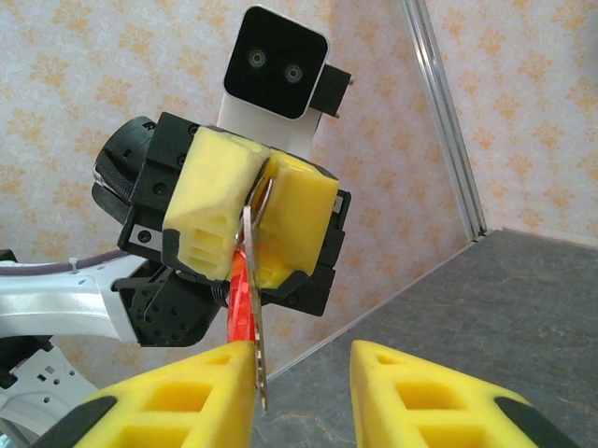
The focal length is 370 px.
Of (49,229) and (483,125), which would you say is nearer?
(49,229)

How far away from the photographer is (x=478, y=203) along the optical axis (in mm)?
892

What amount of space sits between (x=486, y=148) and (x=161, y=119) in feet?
2.619

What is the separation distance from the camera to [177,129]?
165mm

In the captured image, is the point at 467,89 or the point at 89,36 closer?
the point at 89,36

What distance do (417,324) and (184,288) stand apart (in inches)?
21.03

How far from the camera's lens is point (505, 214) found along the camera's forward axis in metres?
0.838

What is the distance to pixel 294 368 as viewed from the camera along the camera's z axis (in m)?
0.709

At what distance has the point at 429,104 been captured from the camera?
0.832 m

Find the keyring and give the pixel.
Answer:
(240,299)

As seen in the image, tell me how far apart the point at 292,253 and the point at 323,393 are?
58.3 centimetres

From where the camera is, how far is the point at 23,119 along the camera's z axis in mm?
574

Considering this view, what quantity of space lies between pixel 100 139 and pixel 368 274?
610 millimetres

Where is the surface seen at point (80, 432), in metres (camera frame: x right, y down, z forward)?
(-0.034, 0.032, 0.055)

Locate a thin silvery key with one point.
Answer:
[259,327]

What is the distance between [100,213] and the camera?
0.633m

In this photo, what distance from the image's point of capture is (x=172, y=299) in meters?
0.259

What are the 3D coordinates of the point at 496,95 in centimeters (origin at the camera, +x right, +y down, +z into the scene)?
(38.3, -24.8, 71.5)

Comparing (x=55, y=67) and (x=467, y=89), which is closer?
(x=55, y=67)
